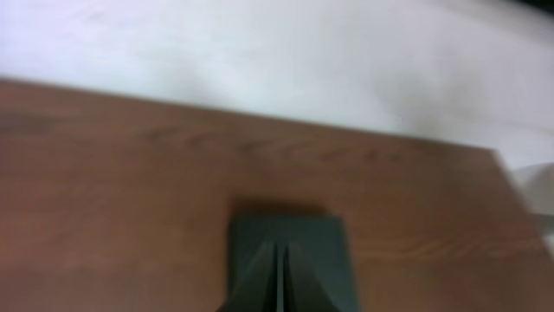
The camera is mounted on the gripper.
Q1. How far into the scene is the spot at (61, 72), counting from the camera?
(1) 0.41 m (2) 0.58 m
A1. 2

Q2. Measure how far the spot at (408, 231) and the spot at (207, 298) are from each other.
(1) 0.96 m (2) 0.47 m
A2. 2

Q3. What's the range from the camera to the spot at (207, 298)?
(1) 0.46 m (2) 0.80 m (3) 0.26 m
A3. 1

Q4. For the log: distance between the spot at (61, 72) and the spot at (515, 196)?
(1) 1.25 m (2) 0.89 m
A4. 1

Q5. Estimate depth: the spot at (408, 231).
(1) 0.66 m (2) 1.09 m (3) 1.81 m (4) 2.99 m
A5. 1

